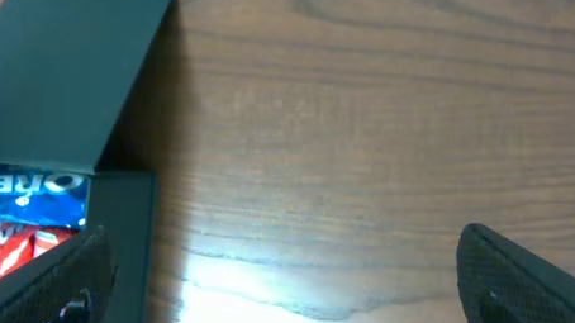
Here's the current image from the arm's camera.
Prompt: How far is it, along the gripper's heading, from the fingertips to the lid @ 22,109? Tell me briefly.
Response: Roughly 0.226 m.

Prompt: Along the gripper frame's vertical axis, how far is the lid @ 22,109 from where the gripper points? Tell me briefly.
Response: Move 0.068 m down.

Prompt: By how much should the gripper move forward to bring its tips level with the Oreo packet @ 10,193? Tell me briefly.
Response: Something like 0.184 m.

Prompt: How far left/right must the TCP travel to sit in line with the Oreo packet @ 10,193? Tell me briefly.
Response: 0.207 m left to line up with the Oreo packet @ 10,193.

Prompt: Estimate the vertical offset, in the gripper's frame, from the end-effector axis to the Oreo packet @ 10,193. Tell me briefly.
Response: It's 0.120 m down in the gripper's frame.

